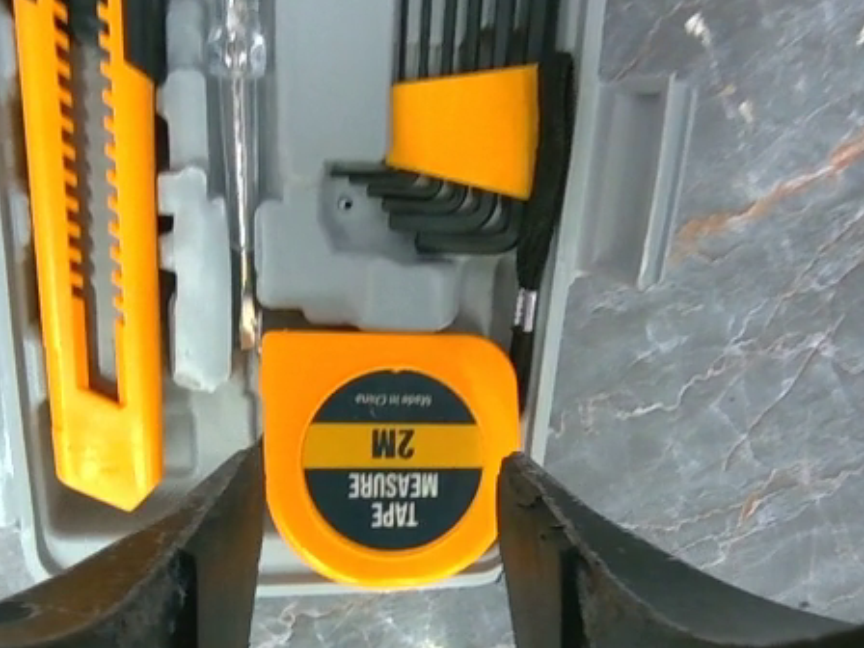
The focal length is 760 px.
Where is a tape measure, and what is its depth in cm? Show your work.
Location: (390, 427)
Edges: (389, 334), (389, 585)
Size in the image = 585 - 334 = 251 px
Real size ≈ 5.6 cm
Depth = focal length × real size / size in the image = 760 × 5.6 / 251 = 17.0 cm
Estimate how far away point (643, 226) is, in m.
0.151
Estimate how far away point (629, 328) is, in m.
0.203
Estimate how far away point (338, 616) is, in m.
0.217
